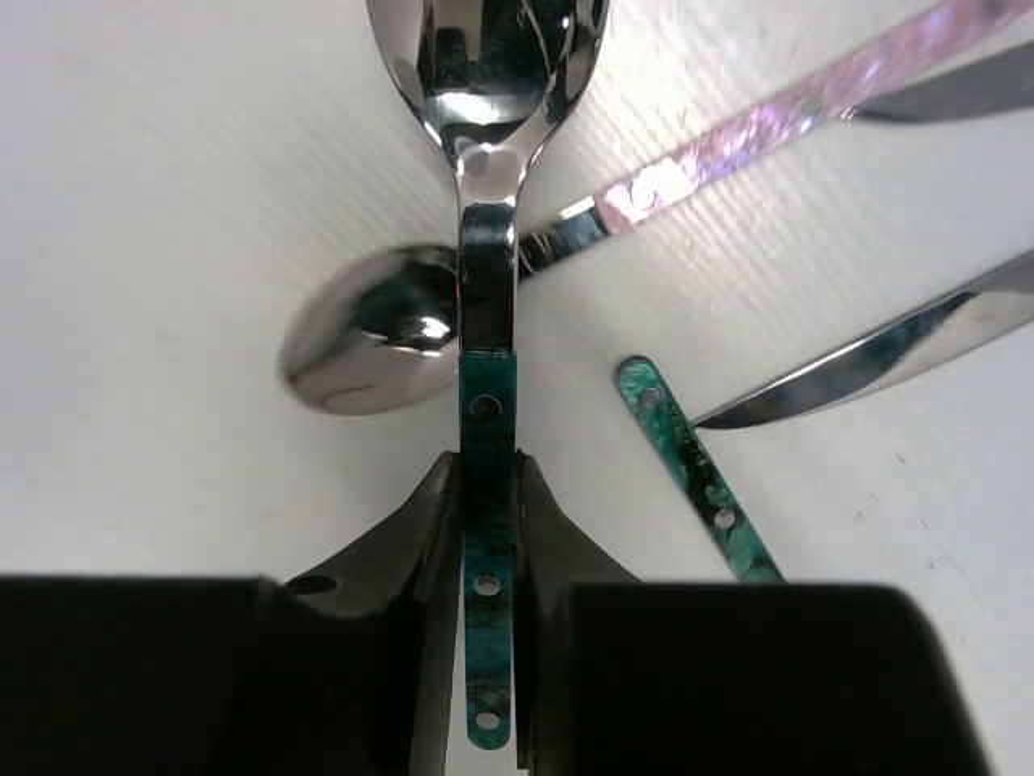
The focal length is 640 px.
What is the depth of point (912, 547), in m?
0.204
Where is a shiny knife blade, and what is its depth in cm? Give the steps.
Location: (992, 306)
Edge pixels: (863, 335), (888, 385)
Apparent size = sqrt((888 - 863)^2 + (385 - 335)^2) = 56 px
True size: about 1.7 cm
Distance from the camera = focal length * true size / apparent size = 640 * 1.7 / 56 = 19.4 cm
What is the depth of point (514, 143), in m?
0.127
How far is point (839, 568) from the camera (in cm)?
20.8
